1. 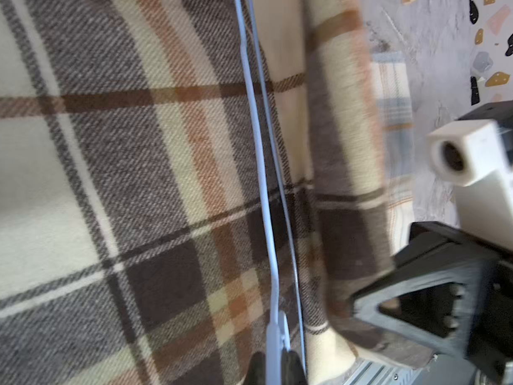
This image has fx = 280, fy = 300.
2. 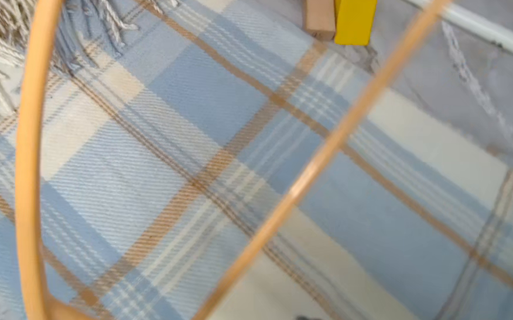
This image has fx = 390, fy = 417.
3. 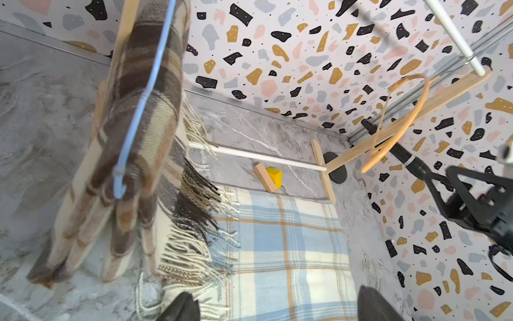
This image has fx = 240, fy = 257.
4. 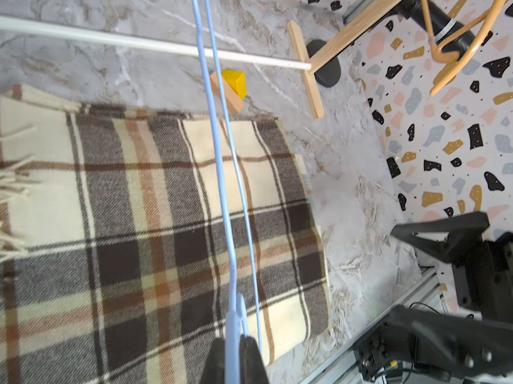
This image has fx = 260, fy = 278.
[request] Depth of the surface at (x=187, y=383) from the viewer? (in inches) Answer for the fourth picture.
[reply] 11.7 inches.
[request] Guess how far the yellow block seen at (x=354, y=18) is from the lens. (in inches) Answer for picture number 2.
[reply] The yellow block seen at (x=354, y=18) sits about 14.5 inches away.
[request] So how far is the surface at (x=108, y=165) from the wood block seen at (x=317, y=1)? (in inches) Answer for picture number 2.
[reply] The distance is about 9.1 inches.
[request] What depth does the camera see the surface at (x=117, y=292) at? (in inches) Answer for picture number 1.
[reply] I'd estimate 6.4 inches.
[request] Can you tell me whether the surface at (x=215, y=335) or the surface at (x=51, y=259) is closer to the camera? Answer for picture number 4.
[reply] Pretty sure it's the surface at (x=51, y=259).
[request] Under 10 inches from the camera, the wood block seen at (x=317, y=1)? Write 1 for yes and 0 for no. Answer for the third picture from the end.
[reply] 0
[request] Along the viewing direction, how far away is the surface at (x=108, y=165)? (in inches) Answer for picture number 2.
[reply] Roughly 11.1 inches.
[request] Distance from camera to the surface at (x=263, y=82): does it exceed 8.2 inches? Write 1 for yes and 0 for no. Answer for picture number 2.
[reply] 1
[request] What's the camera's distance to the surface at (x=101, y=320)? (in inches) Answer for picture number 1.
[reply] The depth is 6.2 inches.
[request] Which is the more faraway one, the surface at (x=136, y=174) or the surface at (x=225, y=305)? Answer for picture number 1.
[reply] The surface at (x=225, y=305) is deeper.
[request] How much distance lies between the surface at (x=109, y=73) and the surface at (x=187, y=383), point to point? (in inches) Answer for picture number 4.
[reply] Best guess: 15.4 inches.
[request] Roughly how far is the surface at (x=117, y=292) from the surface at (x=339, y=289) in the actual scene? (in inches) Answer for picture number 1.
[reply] roughly 5.3 inches
